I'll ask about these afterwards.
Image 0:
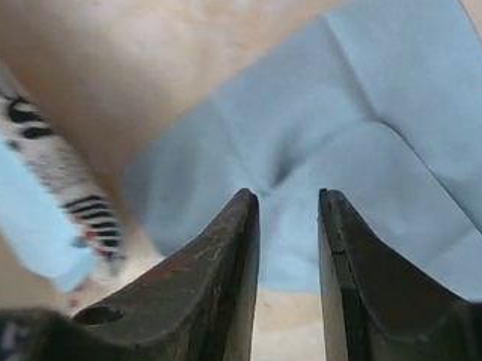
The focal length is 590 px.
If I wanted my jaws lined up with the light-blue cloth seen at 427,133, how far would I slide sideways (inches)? 1.7 inches to the right
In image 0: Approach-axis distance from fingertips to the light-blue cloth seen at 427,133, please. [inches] 1.5 inches
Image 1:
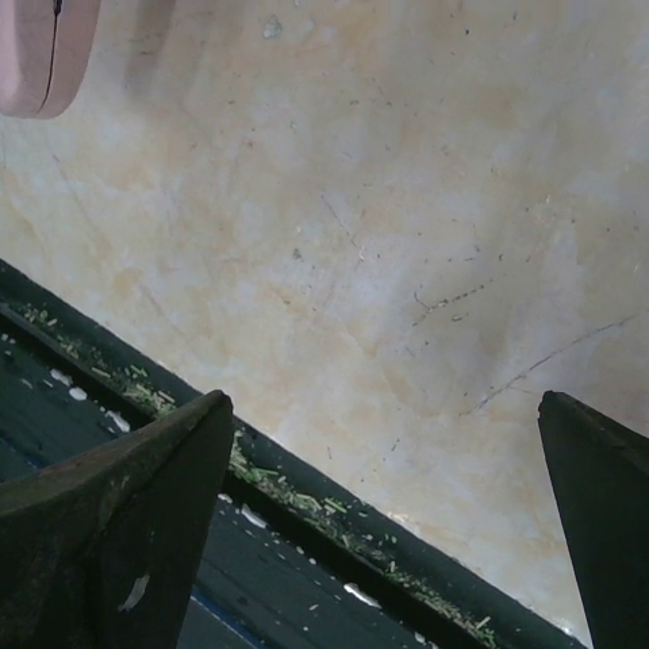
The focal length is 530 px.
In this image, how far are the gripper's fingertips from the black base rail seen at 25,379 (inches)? 10.5 inches
